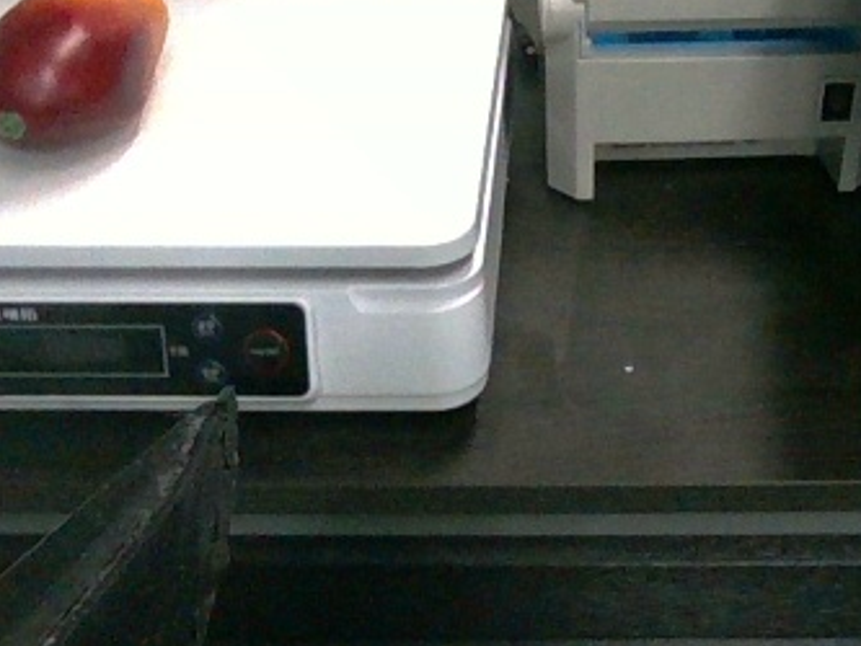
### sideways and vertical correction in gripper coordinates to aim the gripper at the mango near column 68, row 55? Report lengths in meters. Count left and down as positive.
(0.194, 0.080)

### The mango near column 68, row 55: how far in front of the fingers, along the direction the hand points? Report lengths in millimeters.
284

